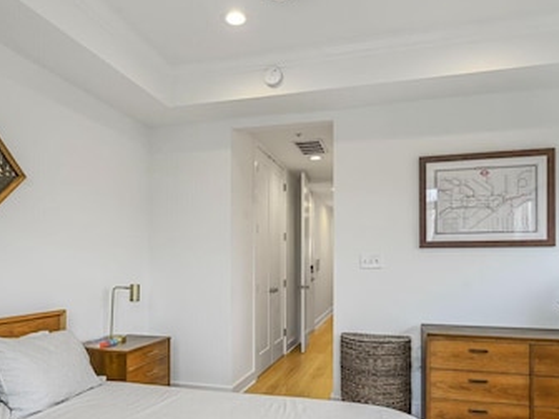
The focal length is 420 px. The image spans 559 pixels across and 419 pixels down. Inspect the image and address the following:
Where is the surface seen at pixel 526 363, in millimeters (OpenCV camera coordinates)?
(1533, 973, 2580)

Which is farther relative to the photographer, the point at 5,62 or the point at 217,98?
the point at 217,98

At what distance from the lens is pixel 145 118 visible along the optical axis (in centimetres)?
368

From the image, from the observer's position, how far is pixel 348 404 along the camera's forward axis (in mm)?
1883

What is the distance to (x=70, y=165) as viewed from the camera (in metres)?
2.87

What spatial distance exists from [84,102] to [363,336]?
267cm

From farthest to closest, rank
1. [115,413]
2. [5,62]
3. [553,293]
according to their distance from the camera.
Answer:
1. [553,293]
2. [5,62]
3. [115,413]

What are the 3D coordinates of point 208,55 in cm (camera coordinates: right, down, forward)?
(-54, -112, 322)

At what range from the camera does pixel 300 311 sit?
5.78 meters

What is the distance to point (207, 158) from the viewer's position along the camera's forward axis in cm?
374

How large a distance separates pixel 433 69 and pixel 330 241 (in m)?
5.93

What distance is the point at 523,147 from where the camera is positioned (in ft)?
10.5

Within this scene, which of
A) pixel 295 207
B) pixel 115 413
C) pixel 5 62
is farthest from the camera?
pixel 295 207

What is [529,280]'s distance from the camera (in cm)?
306

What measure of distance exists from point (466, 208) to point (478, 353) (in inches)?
42.8

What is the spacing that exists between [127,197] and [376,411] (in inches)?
103

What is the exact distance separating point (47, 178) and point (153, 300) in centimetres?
150

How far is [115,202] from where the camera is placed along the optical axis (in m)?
3.34

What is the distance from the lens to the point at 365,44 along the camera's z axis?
3055 millimetres

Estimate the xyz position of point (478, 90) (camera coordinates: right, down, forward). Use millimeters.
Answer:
(1433, -837, 3222)

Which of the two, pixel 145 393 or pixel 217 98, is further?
pixel 217 98

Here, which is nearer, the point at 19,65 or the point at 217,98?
the point at 19,65

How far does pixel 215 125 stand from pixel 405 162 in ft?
5.39
